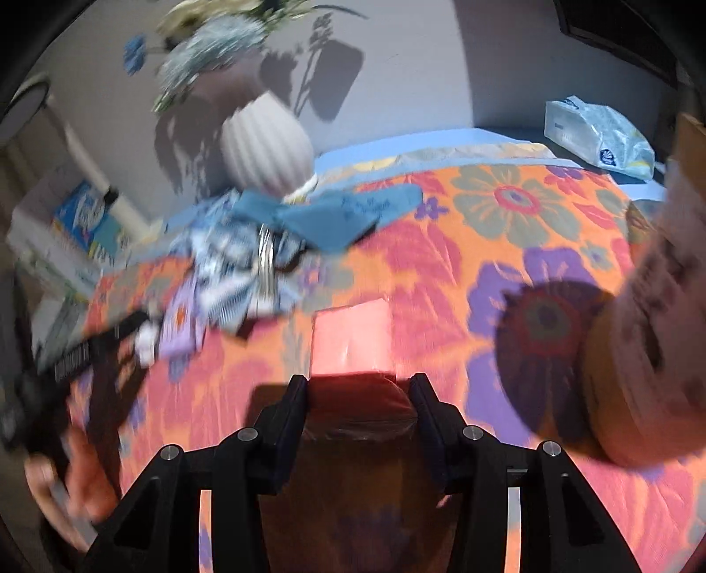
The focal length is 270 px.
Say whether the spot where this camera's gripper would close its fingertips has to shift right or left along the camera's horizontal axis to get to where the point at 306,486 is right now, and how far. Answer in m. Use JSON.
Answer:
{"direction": "left", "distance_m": 0.025}

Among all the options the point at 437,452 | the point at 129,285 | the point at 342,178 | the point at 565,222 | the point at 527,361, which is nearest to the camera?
the point at 437,452

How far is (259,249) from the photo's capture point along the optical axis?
16.6cm

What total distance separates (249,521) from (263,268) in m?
0.147

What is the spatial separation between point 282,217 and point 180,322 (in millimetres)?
109

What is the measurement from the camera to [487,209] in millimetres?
174

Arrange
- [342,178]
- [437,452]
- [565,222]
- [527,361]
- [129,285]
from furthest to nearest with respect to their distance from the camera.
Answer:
1. [129,285]
2. [342,178]
3. [565,222]
4. [527,361]
5. [437,452]

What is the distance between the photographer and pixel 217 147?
1.077 feet

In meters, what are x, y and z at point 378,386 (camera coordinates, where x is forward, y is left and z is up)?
(0.097, -0.008, -0.027)

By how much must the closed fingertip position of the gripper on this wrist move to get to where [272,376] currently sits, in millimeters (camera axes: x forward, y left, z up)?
(22, 50, -1)

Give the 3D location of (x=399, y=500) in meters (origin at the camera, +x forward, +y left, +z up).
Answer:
(0.097, -0.019, -0.081)

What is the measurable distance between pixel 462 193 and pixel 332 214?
10.5 centimetres

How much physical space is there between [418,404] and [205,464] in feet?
0.244

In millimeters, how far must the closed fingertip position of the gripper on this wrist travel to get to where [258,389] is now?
62

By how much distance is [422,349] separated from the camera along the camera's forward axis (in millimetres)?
134

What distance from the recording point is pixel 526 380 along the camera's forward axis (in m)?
0.107

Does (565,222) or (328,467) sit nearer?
(328,467)

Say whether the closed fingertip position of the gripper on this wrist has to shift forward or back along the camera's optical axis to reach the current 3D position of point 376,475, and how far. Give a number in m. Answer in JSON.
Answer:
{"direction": "back", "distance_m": 0.023}

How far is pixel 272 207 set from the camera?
0.587 ft

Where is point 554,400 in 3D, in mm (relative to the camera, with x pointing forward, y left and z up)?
(97, -92, -41)

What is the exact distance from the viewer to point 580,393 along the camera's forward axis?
9.2cm

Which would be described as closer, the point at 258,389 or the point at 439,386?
the point at 439,386

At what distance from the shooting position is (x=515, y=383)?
0.357 feet

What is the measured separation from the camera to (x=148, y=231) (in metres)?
0.392

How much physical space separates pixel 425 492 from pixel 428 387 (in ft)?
0.158

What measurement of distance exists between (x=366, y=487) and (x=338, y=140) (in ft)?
1.282

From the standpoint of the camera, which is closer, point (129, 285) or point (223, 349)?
point (223, 349)
